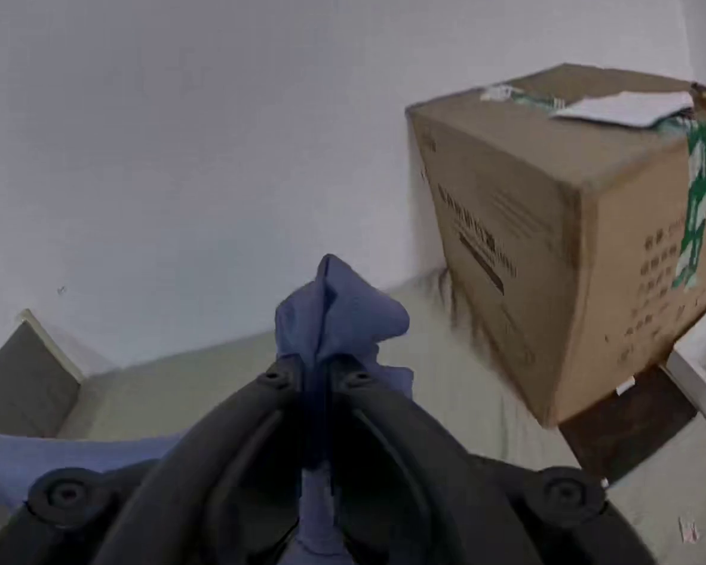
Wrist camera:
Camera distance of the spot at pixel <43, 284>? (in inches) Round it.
about 35 in

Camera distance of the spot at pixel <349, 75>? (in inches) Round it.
about 28 in

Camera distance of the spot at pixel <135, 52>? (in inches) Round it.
about 22 in

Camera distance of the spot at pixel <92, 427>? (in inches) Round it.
about 35 in

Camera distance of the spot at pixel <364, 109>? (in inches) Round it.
about 30 in

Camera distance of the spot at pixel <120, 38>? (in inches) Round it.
about 21 in

